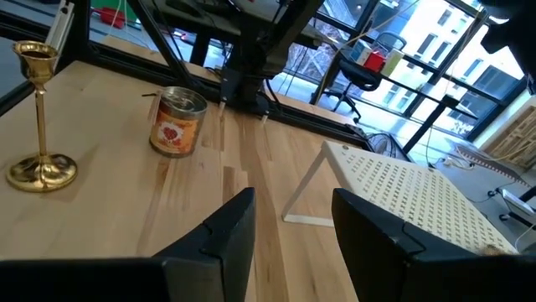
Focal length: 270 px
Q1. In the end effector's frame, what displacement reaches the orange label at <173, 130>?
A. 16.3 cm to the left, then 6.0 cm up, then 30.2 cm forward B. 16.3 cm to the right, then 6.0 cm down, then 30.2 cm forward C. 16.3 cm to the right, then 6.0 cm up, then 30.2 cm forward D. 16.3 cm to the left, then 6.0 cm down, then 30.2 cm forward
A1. D

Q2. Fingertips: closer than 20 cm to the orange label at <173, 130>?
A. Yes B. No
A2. B

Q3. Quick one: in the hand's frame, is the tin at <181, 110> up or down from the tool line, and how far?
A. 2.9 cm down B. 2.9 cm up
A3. A

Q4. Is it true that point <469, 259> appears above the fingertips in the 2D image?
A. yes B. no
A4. B

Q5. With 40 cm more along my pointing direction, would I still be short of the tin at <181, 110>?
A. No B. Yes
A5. A

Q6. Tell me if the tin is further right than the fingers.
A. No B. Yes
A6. A

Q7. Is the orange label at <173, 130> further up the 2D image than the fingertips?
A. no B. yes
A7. B

